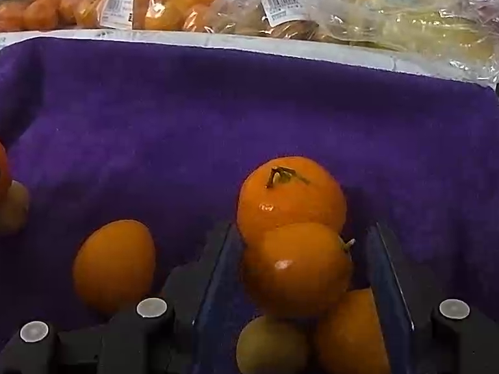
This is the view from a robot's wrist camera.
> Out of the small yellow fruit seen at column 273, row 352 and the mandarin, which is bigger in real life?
mandarin
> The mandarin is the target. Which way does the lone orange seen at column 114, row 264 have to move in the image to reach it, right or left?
right
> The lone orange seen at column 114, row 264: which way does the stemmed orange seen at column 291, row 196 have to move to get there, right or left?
left
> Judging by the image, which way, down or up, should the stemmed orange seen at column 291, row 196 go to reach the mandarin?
down
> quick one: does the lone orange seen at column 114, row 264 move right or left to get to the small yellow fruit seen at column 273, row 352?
right
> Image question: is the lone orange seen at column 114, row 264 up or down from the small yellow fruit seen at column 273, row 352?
up
